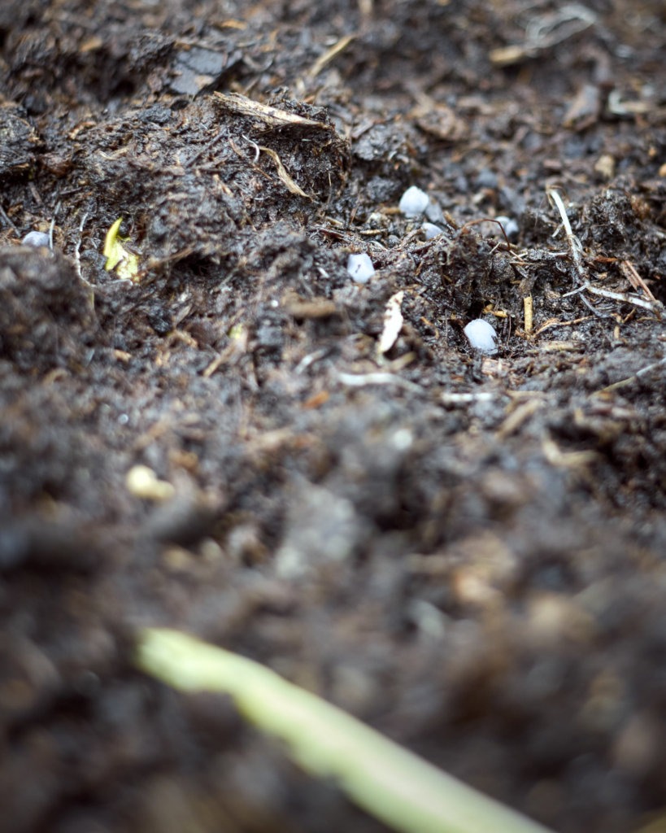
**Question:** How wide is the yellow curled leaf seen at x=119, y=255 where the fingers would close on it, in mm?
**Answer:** 6 mm

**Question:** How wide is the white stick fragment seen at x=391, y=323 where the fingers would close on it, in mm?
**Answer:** 3 mm

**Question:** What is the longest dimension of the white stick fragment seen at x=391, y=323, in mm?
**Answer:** 12 mm

